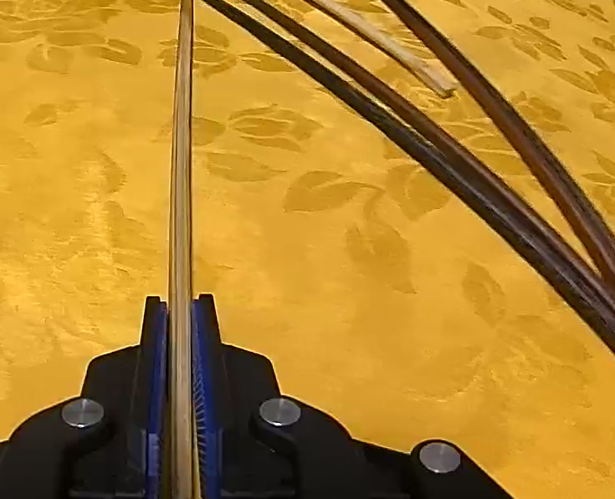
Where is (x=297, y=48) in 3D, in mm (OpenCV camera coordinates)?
(-2, -89, 219)

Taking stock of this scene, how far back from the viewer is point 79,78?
0.185 m

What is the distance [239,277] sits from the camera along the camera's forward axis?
143 mm

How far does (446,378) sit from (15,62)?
0.206 meters

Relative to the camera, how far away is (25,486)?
0.177 ft

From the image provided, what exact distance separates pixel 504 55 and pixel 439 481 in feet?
0.783

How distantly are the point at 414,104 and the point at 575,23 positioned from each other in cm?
19.8

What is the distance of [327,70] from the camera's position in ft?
0.682

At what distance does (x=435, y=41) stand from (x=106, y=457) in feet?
0.772

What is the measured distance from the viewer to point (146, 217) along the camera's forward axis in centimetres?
14.9

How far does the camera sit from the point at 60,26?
8.15 inches

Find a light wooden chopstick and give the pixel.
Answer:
(181, 152)

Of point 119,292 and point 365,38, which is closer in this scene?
point 119,292

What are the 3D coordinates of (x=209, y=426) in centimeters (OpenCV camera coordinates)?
(-1.4, 2.7, 7.4)

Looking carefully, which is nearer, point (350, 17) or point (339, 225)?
point (339, 225)

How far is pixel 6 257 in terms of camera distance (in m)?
0.131

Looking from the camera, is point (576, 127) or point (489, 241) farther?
point (576, 127)

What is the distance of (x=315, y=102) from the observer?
19.5cm
